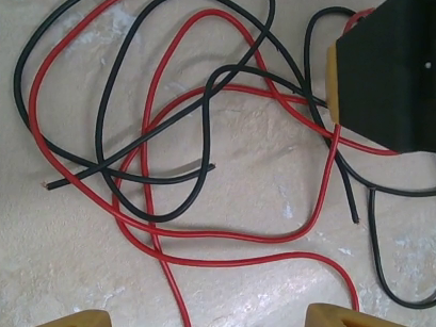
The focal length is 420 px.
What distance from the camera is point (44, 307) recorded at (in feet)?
0.615

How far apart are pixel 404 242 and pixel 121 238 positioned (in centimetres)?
17.3

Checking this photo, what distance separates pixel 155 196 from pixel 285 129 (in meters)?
0.082

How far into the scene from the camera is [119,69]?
205 millimetres

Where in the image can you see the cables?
[184,144]

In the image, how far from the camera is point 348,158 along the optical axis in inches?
9.78

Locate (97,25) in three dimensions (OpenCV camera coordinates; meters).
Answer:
(-0.059, -0.068, 0.203)

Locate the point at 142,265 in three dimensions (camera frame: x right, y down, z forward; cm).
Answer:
(-3.8, 5.1, 20.4)

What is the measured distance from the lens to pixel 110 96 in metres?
0.203

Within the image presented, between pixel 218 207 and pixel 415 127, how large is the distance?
0.103 metres

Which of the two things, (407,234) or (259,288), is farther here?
(407,234)

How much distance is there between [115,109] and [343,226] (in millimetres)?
145

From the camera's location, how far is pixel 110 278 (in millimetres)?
198

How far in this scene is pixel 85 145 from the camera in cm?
19.8

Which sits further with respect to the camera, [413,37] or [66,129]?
[66,129]

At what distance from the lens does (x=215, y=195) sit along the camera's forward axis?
0.717 feet

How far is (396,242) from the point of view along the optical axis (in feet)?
0.843

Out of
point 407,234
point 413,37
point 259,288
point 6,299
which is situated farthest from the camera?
point 407,234
